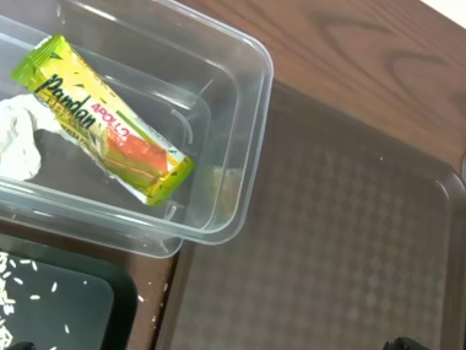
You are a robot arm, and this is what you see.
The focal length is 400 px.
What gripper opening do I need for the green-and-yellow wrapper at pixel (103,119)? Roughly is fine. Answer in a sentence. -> The width of the green-and-yellow wrapper at pixel (103,119) is 44 mm.
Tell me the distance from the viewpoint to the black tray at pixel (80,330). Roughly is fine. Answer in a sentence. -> Seen from the camera, the black tray at pixel (80,330) lies at a depth of 282 mm.
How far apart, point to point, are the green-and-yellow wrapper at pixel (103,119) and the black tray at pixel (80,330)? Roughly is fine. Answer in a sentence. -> In the real scene, the green-and-yellow wrapper at pixel (103,119) and the black tray at pixel (80,330) are separated by 152 mm, point to point.
